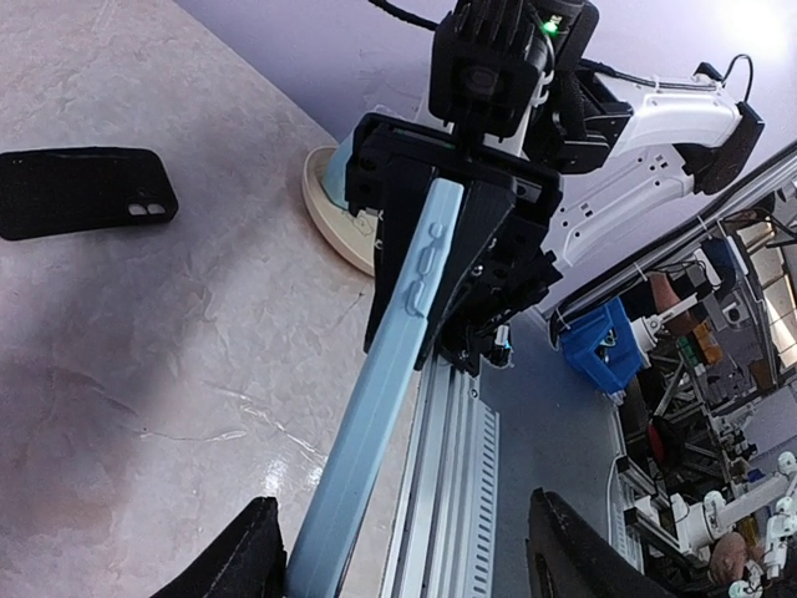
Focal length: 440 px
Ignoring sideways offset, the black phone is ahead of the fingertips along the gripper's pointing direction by 0.20 m.
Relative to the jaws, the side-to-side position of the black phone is 0.24 m left.
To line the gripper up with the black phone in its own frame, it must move 0.05 m up.
